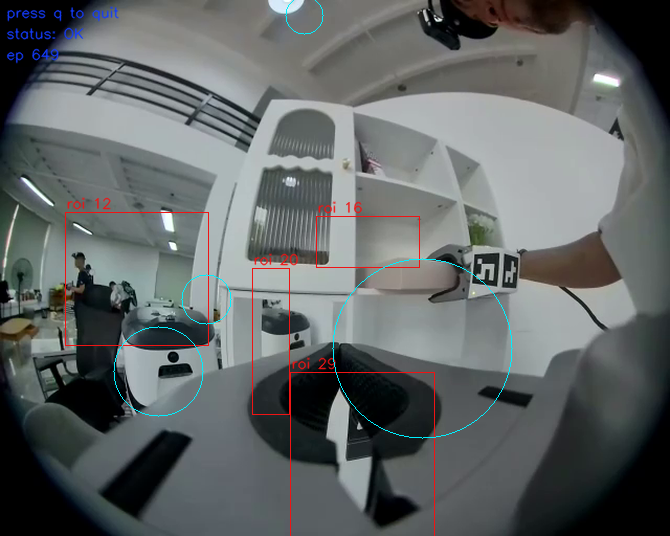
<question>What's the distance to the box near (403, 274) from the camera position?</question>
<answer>Roughly 27.5 cm</answer>
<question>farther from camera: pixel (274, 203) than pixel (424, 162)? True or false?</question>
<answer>False</answer>
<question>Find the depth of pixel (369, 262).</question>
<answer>Roughly 61.7 cm</answer>
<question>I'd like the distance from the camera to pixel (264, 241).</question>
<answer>Roughly 32.9 cm</answer>
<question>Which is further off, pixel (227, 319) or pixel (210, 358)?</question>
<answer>Pixel (210, 358)</answer>
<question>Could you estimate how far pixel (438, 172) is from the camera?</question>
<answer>Roughly 53.7 cm</answer>
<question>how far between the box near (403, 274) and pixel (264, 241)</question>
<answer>Roughly 29.5 cm</answer>
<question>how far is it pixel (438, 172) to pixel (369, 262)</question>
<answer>Roughly 48.5 cm</answer>
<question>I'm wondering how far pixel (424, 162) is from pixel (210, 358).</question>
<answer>Roughly 145.2 cm</answer>
